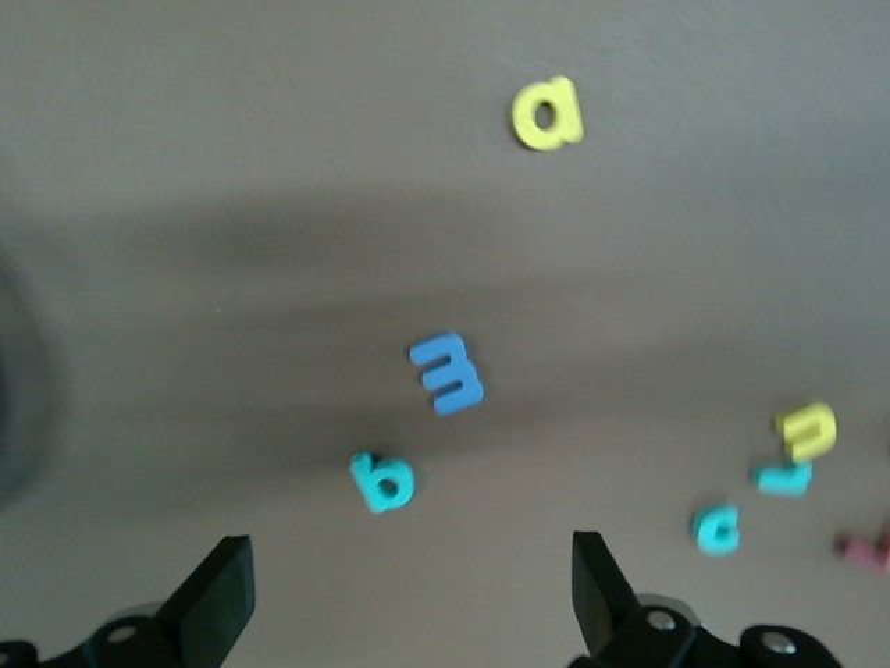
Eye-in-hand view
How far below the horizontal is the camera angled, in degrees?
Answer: 71
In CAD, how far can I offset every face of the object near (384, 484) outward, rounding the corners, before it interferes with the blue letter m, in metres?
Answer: 0.033
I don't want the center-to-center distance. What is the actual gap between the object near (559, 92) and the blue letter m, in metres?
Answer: 0.085
